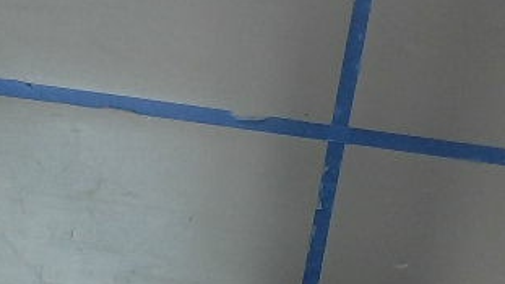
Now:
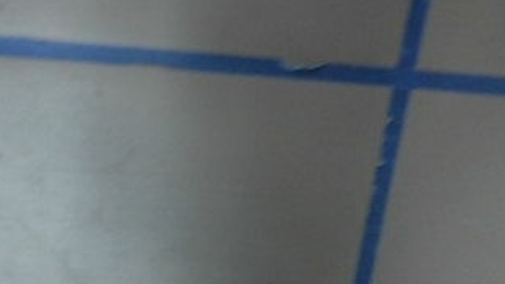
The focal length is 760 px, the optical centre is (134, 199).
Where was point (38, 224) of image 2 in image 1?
[17, 242]
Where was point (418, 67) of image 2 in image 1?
[350, 125]
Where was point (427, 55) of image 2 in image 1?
[358, 116]
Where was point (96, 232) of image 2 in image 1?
[67, 252]
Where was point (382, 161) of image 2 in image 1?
[322, 203]
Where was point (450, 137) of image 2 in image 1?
[383, 185]
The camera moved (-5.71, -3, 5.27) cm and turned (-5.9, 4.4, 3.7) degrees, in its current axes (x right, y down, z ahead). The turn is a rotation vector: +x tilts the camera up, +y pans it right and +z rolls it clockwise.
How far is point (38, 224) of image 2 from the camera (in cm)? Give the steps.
Same point in image 1: (17, 242)
Lens distortion: small
Corrected for the turn = (17, 242) rotated by (5.9, -4.4, -3.7) degrees = (-43, 173)
Parallax in x = -43 − 38 = -81 px
Pixels from centre = -43 − 134 = -177 px
Depth = (focal length × move right − pixels from centre × move ahead) / parallax = (760 × (-5.71) − (-177) × 5.27) / (-81) = (-4339.6 − (-932.79)) / (-81) = -3406.81 / (-81) = 42.1 cm
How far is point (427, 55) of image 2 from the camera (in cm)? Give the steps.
Same point in image 1: (358, 116)
Lens distortion: small
Corrected for the turn = (358, 116) rotated by (5.9, -4.4, -3.7) degrees = (291, 26)
Parallax in x = 291 − 427 = -136 px
Pixels from centre = 291 − 134 = 157 px
Depth = (focal length × move right − pixels from centre × move ahead) / parallax = (760 × (-5.71) − 157 × 5.27) / (-136) = (-4339.6 − 827.39) / (-136) = -5166.99 / (-136) = 38.0 cm
